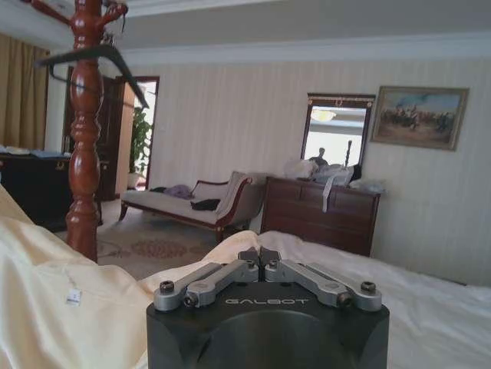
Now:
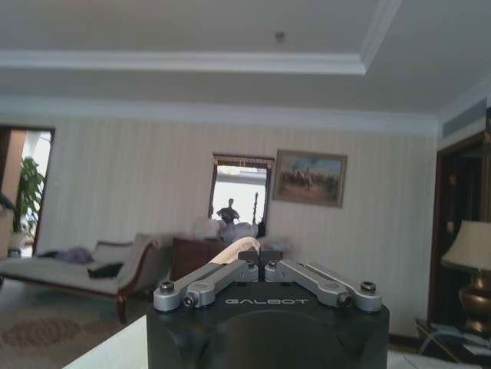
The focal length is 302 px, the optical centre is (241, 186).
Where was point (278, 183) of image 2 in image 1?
[378, 123]
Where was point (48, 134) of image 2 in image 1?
[154, 83]
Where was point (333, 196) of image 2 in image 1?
[445, 137]
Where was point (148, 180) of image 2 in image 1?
[242, 123]
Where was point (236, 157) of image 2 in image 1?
[333, 97]
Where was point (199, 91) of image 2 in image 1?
[295, 25]
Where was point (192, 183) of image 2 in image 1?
[285, 125]
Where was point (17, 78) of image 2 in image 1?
[128, 29]
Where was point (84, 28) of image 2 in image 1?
out of view
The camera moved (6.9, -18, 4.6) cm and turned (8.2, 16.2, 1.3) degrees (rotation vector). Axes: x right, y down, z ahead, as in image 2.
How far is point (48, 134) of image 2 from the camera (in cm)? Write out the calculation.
Same point in image 1: (154, 83)
Lens distortion: small
Corrected for the turn = (154, 83) rotated by (-8.2, -16.2, -1.3) degrees = (54, 122)
Parallax in y = 122 − 134 = -12 px
Pixels from centre = 122 − 186 = -64 px
Depth = (focal length × move down − pixels from centre × move ahead) ÷ parallax = (302 × (-18) − (-64) × 4.6) ÷ (-12) = (-5436 − (-294.4)) ÷ (-12) = -5141.6 ÷ (-12) = 428.5 cm
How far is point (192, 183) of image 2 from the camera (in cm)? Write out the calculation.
Same point in image 1: (285, 125)
Lens distortion: small
Corrected for the turn = (285, 125) rotated by (-8.2, -16.2, -1.3) degrees = (198, 169)
Parallax in y = 169 − 183 = -14 px
Pixels from centre = 169 − 186 = -17 px
Depth = (focal length × move down − pixels from centre × move ahead) ÷ parallax = (302 × (-18) − (-17) × 4.6) ÷ (-14) = (-5436 − (-78.2)) ÷ (-14) = -5357.8 ÷ (-14) = 382.7 cm
